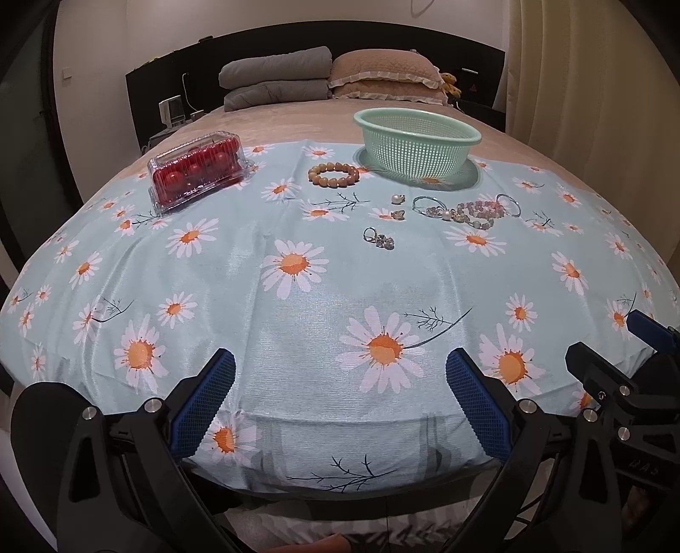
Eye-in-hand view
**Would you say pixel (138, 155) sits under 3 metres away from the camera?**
Yep

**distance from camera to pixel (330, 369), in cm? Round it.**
16 centimetres

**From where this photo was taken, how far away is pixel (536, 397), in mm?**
142 millimetres

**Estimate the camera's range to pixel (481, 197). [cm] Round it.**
33 centimetres

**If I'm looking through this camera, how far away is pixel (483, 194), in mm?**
332 millimetres

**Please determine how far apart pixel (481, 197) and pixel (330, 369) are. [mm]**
320 millimetres

